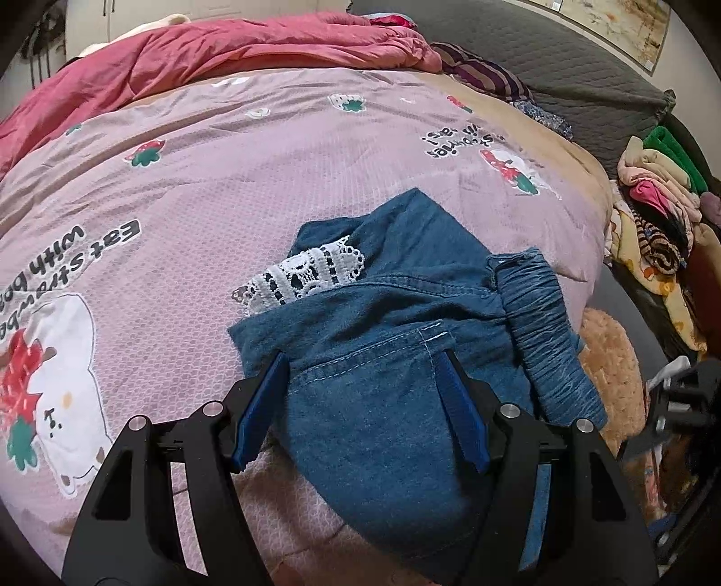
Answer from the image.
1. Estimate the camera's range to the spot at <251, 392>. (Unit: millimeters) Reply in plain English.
The spot at <251, 392> lies at roughly 82 millimetres from the camera.
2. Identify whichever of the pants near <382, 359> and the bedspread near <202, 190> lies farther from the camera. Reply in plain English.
Looking at the pants near <382, 359> and the bedspread near <202, 190>, the one further back is the bedspread.
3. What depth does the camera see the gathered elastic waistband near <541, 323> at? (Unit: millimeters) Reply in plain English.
The camera is separated from the gathered elastic waistband near <541, 323> by 114 millimetres.
